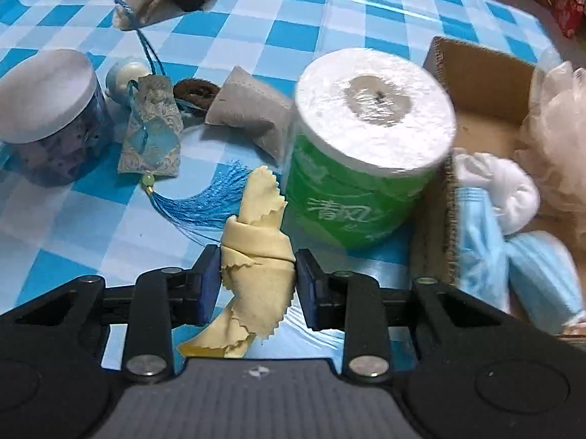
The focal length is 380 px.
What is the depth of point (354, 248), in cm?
25.2
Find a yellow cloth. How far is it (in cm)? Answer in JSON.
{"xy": [256, 254], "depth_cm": 13.9}
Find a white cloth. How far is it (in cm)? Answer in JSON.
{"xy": [512, 190], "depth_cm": 22.2}
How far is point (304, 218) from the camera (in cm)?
24.9
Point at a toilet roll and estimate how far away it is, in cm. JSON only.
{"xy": [371, 133], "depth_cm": 19.0}
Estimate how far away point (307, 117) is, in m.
0.195
